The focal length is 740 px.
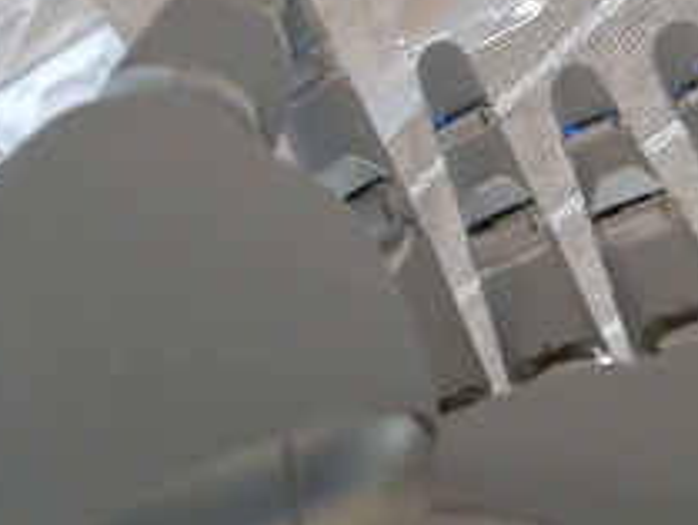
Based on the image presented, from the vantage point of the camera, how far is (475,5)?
24.52 inches

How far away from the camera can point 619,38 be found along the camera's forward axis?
0.563 m

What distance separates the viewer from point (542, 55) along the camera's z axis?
0.602 m

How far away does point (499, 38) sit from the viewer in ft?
2.030

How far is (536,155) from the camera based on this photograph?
636 mm
